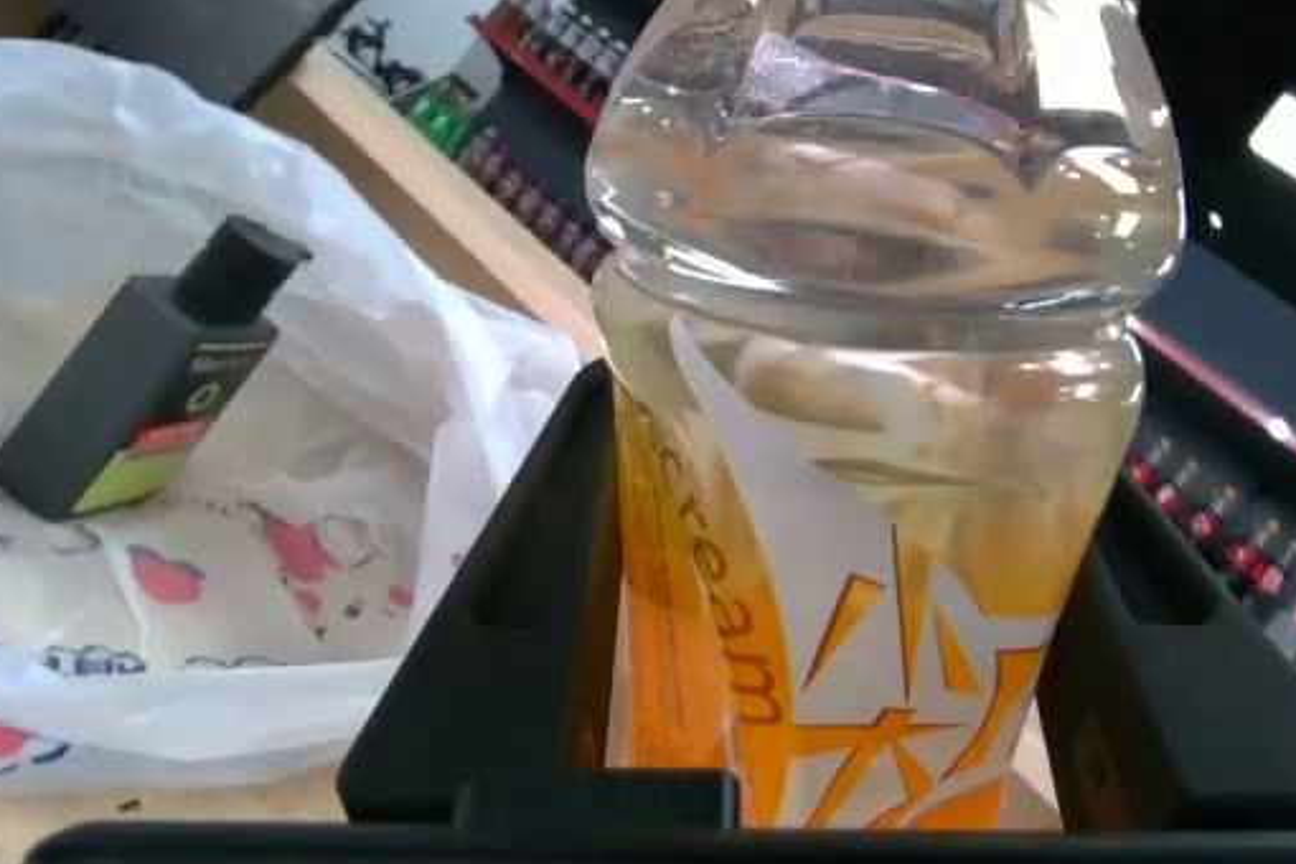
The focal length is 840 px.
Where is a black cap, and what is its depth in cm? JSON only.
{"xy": [227, 285], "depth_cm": 30.0}
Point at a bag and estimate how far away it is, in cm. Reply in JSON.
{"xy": [181, 628], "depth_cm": 30.2}
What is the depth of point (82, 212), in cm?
33.1
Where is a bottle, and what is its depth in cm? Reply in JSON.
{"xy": [176, 344], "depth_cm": 29.0}
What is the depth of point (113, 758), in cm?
21.3
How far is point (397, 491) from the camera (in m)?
0.418
